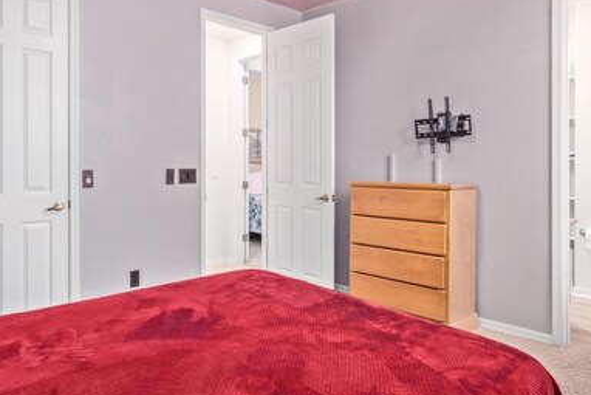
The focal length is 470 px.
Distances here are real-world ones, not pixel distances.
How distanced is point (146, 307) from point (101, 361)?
0.45m

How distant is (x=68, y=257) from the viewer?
2928 millimetres

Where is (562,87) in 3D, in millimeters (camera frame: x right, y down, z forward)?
(1640, -693, 3068)

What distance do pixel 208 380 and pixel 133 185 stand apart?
2430 millimetres

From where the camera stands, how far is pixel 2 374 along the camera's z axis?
1069 mm

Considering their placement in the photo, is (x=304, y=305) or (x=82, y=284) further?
(x=82, y=284)

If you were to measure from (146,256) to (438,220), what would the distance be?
203cm

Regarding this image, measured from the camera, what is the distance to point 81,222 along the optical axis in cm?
298

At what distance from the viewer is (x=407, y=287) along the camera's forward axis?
3.34 meters

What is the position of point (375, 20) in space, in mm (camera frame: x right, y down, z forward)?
(654, -1483, 3927)

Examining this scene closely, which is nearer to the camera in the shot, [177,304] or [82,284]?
[177,304]

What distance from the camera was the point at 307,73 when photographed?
389cm

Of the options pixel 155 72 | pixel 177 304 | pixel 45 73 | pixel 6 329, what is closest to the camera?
pixel 6 329

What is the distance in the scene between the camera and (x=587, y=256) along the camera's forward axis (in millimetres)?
4518

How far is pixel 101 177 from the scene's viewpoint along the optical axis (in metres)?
3.08

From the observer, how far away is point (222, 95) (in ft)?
17.5

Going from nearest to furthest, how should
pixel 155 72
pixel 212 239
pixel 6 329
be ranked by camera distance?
pixel 6 329, pixel 155 72, pixel 212 239

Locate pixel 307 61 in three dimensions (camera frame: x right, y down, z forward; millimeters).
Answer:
(87, -1147, 3895)

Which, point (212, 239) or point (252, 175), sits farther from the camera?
point (252, 175)

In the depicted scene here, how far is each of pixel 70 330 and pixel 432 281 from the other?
2.41m

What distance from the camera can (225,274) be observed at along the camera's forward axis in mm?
2064

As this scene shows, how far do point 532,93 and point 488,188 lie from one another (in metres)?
0.68

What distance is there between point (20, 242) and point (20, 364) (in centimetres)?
189
